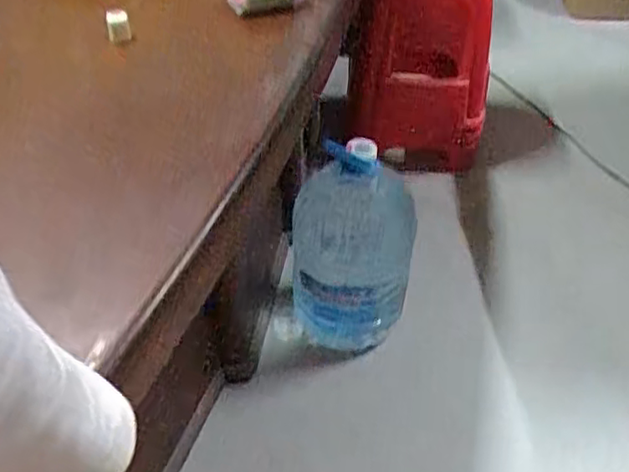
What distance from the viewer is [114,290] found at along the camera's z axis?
818mm

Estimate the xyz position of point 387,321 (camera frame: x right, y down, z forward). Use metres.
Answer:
(0.161, 0.189, 1.458)

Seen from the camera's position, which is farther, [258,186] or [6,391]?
[258,186]

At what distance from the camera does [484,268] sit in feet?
6.72

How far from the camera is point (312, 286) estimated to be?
139.4 centimetres

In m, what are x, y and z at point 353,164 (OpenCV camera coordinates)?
(0.076, -0.139, 1.291)

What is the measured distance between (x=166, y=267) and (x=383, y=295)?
0.66 m

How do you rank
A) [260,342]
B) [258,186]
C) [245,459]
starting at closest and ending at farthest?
1. [245,459]
2. [258,186]
3. [260,342]

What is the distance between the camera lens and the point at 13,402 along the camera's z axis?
0.23 meters

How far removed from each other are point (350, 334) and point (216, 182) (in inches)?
30.01

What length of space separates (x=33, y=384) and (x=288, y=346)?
1.37 meters

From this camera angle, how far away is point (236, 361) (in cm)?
166.6

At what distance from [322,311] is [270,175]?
316 millimetres

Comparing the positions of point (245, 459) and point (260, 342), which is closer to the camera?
point (245, 459)

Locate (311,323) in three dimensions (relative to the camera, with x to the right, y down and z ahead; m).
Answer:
(-0.006, 0.197, 1.498)

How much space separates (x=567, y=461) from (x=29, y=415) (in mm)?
1548

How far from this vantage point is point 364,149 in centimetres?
122.8

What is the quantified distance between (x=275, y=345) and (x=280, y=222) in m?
0.32

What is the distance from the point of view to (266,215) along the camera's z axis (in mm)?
1486

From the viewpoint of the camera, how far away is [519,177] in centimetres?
216.9

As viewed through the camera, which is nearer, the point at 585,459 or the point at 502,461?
the point at 585,459

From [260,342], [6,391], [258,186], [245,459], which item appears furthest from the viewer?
[260,342]

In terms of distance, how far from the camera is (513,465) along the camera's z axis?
163.9 centimetres
